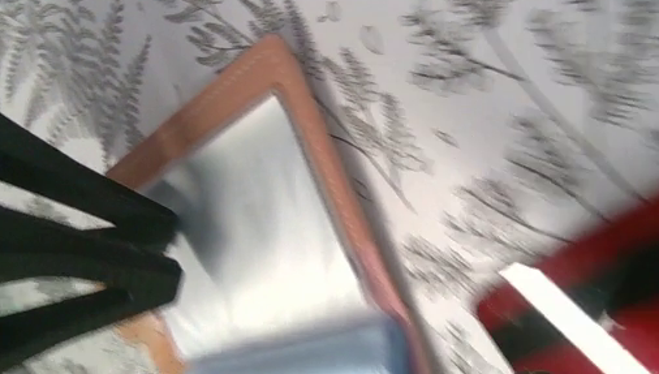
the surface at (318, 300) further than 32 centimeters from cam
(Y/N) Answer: N
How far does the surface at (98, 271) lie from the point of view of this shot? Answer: The surface at (98, 271) sits about 14.7 centimeters away.
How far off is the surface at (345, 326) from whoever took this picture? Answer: The surface at (345, 326) sits about 14.7 centimeters away.
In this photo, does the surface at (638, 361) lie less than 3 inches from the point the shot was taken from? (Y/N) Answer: N
